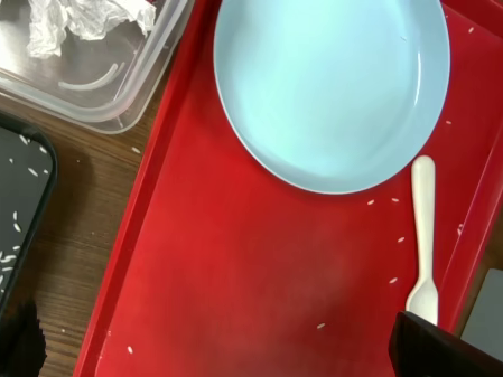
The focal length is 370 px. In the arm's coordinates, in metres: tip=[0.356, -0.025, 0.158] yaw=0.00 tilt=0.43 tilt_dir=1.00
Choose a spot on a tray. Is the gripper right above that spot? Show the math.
Tray: pixel (259, 279)
Where the gripper would land: (158, 227)
Error right in the image ≈ 0.077 m
Error up in the image ≈ -0.044 m
Image right, in the arm's axes = (cos(yaw), sin(yaw)) = (cos(0.00), sin(0.00)) = (1.000, 0.000)
Image up, in the arm's axes = (-sin(yaw), cos(yaw)) = (0.000, 1.000)
Move = error right * image right + error up * image up = 0.077 * (1.000, 0.000) + (-0.044) * (0.000, 1.000) = (0.077, -0.044) m
Target = tip + move = (0.356, -0.025) + (0.077, -0.044) = (0.433, -0.069) m
Length of the move = sqrt(0.077^2 + (-0.044)^2) = 0.089 m
Lined up (within 0.02 m)? 0.089 >= 0.02, so no
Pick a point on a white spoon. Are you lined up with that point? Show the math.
White spoon: pixel (421, 303)
Where the gripper would land: (158, 227)
Error right in the image ≈ 0.225 m
Error up in the image ≈ -0.074 m
Image right, in the arm's axes = (cos(yaw), sin(yaw)) = (cos(0.00), sin(0.00)) = (1.000, 0.000)
Image up, in the arm's axes = (-sin(yaw), cos(yaw)) = (0.000, 1.000)
Move = error right * image right + error up * image up = 0.225 * (1.000, 0.000) + (-0.074) * (0.000, 1.000) = (0.225, -0.074) m
Target = tip + move = (0.356, -0.025) + (0.225, -0.074) = (0.581, -0.099) m
Length of the move = sqrt(0.225^2 + (-0.074)^2) = 0.237 m
Lined up (within 0.02 m)? 0.237 >= 0.02, so no
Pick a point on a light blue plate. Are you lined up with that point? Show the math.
Light blue plate: pixel (332, 66)
Where the gripper would land: (158, 227)
Error right in the image ≈ 0.130 m
Error up in the image ≈ 0.119 m
Image right, in the arm's axes = (cos(yaw), sin(yaw)) = (cos(0.00), sin(0.00)) = (1.000, 0.000)
Image up, in the arm's axes = (-sin(yaw), cos(yaw)) = (0.000, 1.000)
Move = error right * image right + error up * image up = 0.130 * (1.000, 0.000) + 0.119 * (0.000, 1.000) = (0.130, 0.119) m
Target = tip + move = (0.356, -0.025) + (0.130, 0.119) = (0.486, 0.094) m
Length of the move = sqrt(0.130^2 + 0.119^2) = 0.176 m
Lined up (within 0.02 m)? 0.176 >= 0.02, so no
